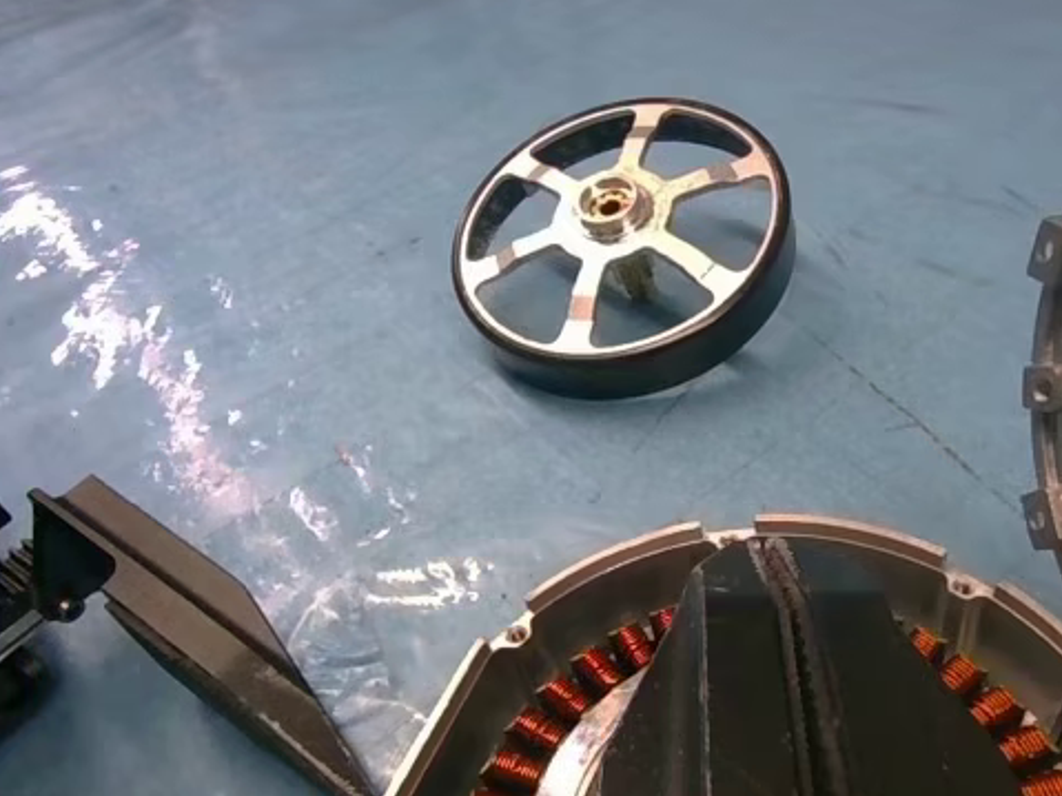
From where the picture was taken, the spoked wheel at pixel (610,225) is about 199 millimetres away.
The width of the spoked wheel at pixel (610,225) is 79 millimetres.
